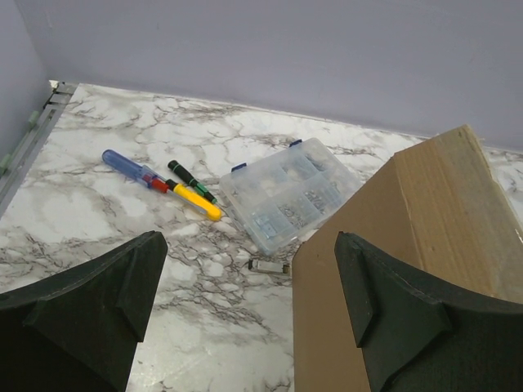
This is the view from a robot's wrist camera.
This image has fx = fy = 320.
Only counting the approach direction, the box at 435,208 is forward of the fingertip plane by 0.06 meters.
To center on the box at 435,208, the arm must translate right.
